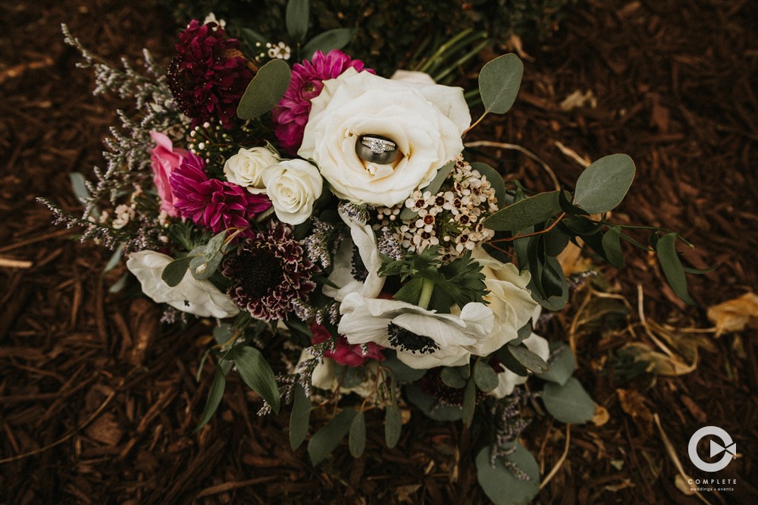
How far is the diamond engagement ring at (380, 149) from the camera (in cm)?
29.8
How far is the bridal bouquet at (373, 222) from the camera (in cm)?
31.7
